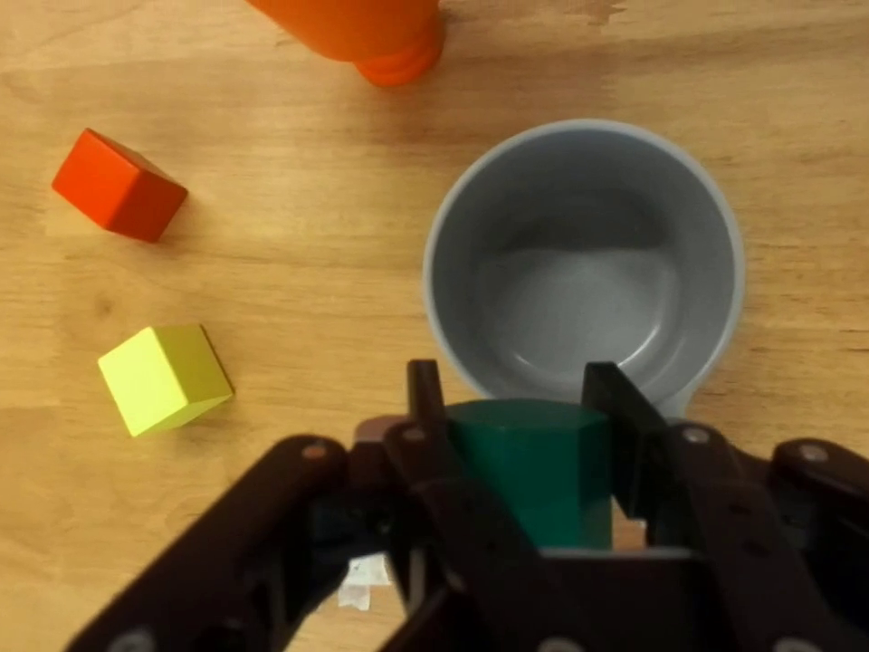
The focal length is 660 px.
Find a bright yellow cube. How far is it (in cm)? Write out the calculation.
Pixel: (163, 376)
Edge pixels: (114, 401), (214, 351)
Size in pixels = √((214 − 114)² + (401 − 351)²) = 112 px
Real size ≈ 4.2 cm
Depth = focal length × real size ÷ size in pixels = 660 × 4.2 ÷ 112 = 24.8 cm
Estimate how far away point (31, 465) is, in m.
0.296
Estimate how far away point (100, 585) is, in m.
0.284
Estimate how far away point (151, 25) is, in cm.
29.1
